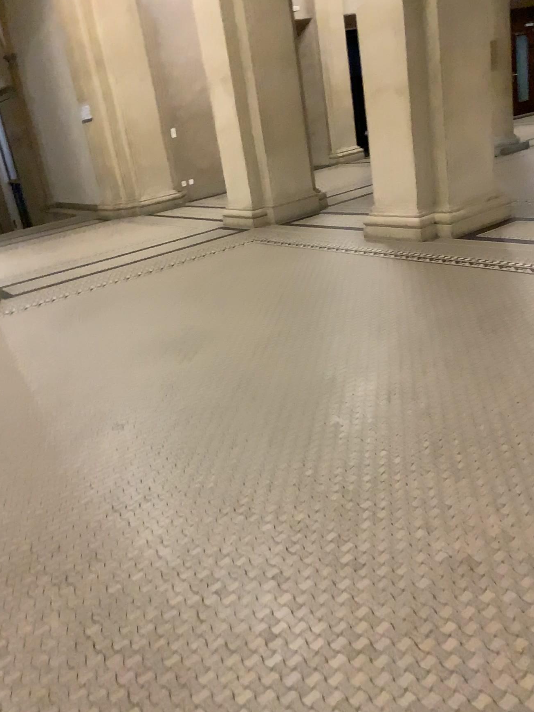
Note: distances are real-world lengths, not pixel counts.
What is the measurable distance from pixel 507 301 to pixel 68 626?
3040 millimetres

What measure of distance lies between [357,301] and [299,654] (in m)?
2.96

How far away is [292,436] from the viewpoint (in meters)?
2.80

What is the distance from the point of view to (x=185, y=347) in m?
4.09

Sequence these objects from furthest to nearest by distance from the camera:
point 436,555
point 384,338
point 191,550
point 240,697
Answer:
1. point 384,338
2. point 191,550
3. point 436,555
4. point 240,697

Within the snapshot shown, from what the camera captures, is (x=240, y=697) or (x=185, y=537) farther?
(x=185, y=537)

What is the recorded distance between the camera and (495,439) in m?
2.52

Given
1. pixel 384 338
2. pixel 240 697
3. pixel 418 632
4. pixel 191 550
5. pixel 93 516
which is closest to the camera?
pixel 240 697

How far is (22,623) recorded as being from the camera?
197cm

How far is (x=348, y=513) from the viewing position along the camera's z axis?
2229 mm

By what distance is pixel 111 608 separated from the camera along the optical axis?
6.46 feet

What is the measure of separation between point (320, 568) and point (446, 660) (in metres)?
0.48

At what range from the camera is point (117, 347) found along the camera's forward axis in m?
4.30

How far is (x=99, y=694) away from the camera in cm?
168

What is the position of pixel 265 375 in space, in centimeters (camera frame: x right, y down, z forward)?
(-1, 10, 349)

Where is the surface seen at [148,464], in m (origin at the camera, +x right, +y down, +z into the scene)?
(-0.50, 0.46, 2.77)

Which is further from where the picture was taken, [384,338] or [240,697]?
[384,338]

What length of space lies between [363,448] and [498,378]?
82 cm

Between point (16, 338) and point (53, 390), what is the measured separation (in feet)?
4.33

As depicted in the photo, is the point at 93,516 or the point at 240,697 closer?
the point at 240,697

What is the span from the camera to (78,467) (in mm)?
2845

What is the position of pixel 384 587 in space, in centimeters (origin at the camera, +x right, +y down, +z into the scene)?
(34, 66, 188)

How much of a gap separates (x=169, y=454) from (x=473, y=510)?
129 cm
